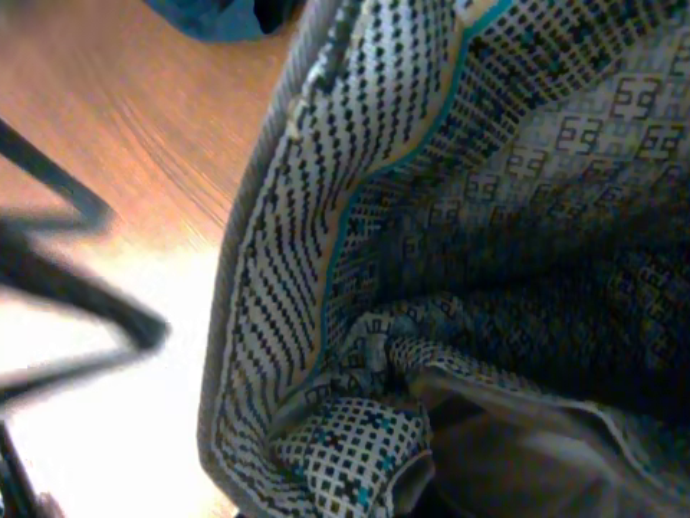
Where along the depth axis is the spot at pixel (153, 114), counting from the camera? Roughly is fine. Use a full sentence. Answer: Measured from the camera, the spot at pixel (153, 114) is 39 cm away.
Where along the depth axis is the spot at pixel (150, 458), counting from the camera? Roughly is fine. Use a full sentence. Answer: Measured from the camera, the spot at pixel (150, 458) is 34 cm away.
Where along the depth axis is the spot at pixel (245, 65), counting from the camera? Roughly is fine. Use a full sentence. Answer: Measured from the camera, the spot at pixel (245, 65) is 34 cm away.
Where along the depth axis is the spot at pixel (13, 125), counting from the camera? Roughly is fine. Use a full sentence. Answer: Measured from the camera, the spot at pixel (13, 125) is 52 cm away.
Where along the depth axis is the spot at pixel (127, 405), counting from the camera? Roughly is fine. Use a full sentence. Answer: Measured from the camera, the spot at pixel (127, 405) is 36 cm away.
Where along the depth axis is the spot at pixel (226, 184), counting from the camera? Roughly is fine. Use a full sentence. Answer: Measured from the camera, the spot at pixel (226, 184) is 33 cm away.
